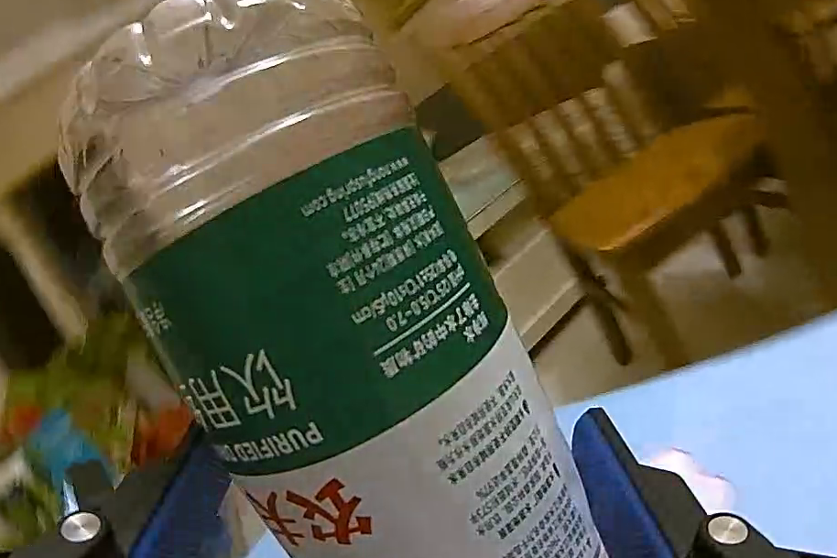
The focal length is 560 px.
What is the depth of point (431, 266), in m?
0.087
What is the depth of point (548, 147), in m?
1.098
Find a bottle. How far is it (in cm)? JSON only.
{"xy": [248, 166], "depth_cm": 7.6}
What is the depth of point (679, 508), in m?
0.078
